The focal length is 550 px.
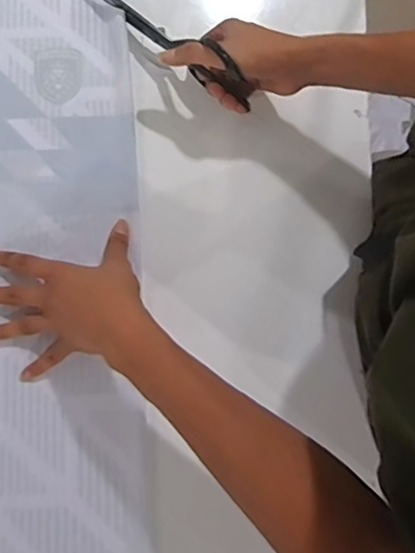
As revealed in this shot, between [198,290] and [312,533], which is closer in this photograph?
[312,533]

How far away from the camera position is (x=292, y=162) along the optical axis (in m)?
0.603

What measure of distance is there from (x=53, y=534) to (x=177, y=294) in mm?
242

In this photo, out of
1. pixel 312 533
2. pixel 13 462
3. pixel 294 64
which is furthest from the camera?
pixel 13 462

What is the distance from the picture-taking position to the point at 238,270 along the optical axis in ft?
1.929

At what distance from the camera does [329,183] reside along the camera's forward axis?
2.001 feet

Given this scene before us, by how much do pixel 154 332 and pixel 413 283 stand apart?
188mm

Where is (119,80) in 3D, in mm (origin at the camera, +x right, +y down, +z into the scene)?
(-95, -214, 567)

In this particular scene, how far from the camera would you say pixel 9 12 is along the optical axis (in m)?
0.548

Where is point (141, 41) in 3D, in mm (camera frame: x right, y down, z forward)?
(-72, -260, 569)

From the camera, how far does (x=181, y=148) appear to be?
1.899 feet

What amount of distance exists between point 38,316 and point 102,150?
181 mm

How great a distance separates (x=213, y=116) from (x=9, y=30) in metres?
0.246

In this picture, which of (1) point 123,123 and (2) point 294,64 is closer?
(2) point 294,64

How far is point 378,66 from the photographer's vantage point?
471 millimetres

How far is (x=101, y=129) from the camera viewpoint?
56.4 centimetres

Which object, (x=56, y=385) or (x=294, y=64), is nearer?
(x=294, y=64)

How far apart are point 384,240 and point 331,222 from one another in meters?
0.088

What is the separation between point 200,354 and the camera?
0.563 metres

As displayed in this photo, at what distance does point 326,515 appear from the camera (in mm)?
415

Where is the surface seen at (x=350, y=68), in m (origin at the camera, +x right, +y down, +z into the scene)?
(0.125, -0.186, 0.482)

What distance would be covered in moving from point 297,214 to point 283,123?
9.9cm

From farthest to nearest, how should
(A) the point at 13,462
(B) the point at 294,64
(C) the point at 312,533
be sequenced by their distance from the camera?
(A) the point at 13,462 > (B) the point at 294,64 > (C) the point at 312,533
